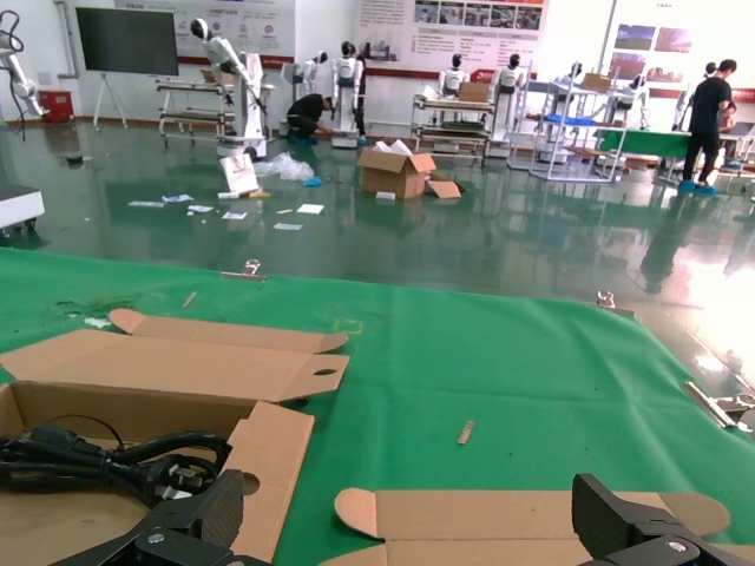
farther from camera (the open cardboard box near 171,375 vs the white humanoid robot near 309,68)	the white humanoid robot
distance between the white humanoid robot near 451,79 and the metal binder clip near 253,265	591 cm
